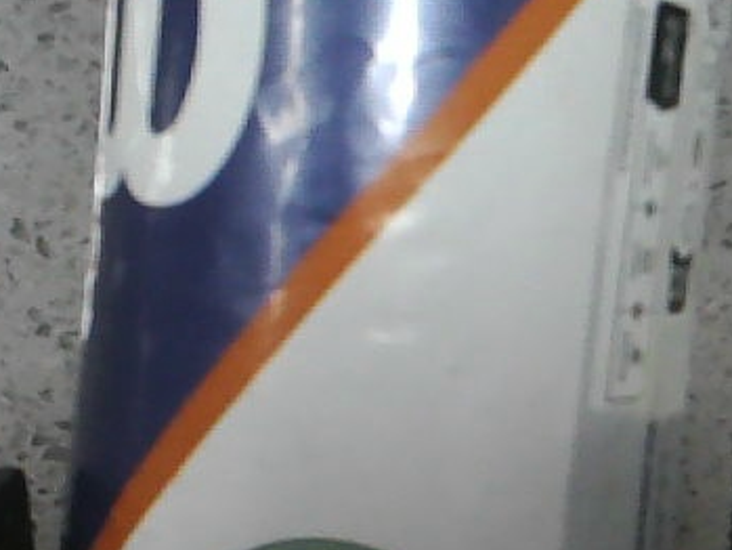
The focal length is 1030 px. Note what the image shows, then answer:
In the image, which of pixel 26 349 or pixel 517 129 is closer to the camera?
pixel 517 129

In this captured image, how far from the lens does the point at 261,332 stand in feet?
0.276

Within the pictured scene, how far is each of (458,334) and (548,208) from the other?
13 mm

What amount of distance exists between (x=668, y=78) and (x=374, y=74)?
27 mm

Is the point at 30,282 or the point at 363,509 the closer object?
the point at 363,509

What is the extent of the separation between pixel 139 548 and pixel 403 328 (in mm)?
29

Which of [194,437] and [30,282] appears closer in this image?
[194,437]

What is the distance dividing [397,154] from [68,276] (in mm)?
88

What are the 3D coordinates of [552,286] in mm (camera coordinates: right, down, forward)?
(16, 1, 86)

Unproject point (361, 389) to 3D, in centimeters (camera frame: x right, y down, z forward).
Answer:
(0.0, 0.9, 8.4)

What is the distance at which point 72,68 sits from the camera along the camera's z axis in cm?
15.4

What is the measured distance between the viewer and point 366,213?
0.083 meters

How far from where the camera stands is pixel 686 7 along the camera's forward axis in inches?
3.54

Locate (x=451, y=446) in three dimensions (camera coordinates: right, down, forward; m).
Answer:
(0.007, 0.014, 0.085)

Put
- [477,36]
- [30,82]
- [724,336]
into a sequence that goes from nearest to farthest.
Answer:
1. [477,36]
2. [30,82]
3. [724,336]

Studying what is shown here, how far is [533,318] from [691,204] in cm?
2.1

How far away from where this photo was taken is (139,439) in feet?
0.290

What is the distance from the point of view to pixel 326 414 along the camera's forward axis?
8.4cm

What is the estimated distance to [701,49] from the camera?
0.092 m

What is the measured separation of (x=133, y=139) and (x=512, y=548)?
0.156ft

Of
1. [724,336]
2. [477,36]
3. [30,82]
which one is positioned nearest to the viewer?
[477,36]

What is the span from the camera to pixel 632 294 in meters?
0.090

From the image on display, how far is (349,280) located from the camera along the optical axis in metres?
0.083
